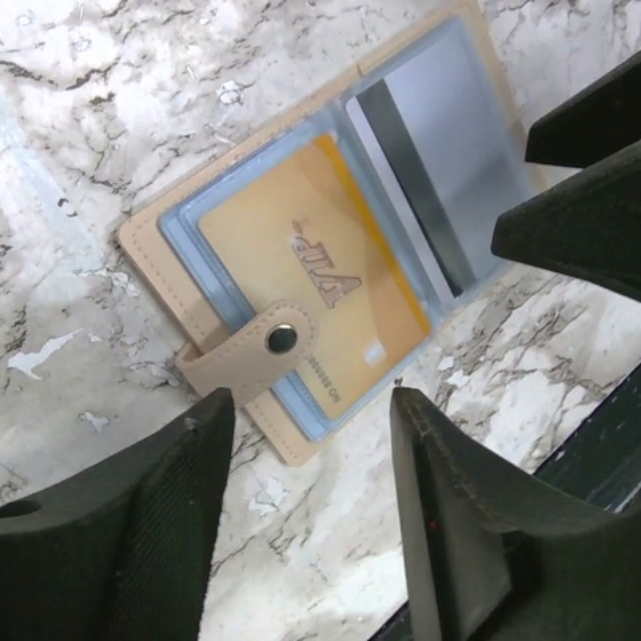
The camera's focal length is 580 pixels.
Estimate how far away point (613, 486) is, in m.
0.324
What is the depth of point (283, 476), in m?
0.213
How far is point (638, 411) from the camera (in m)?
0.328
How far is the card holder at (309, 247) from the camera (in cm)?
21.0
